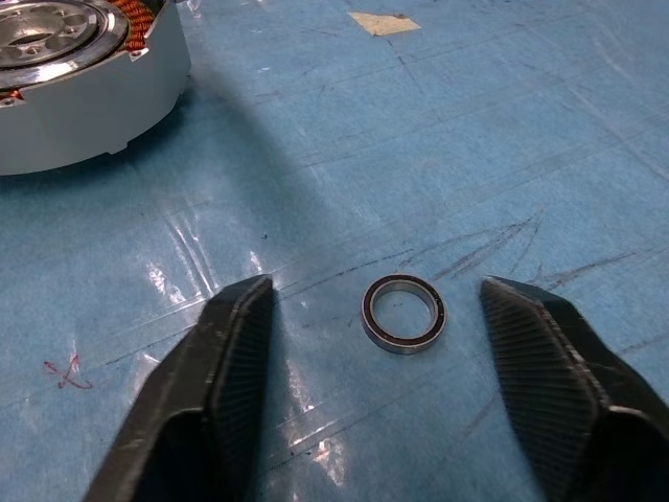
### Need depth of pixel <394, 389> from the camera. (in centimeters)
9.3 centimeters

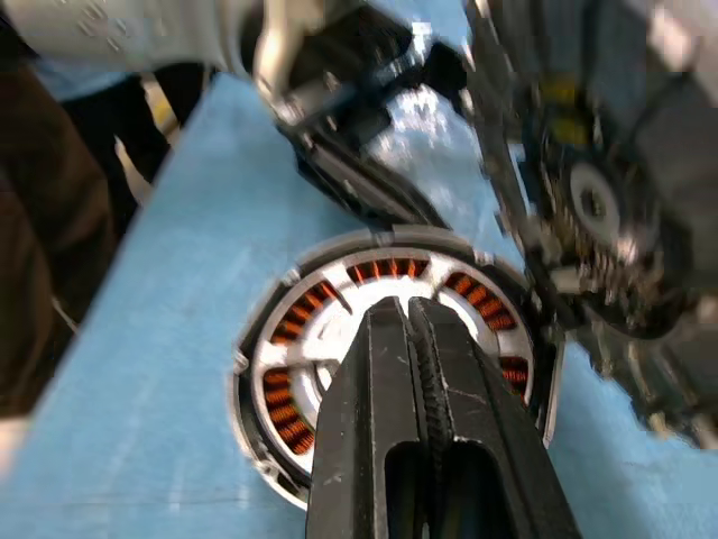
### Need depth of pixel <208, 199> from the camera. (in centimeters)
26.0 centimeters

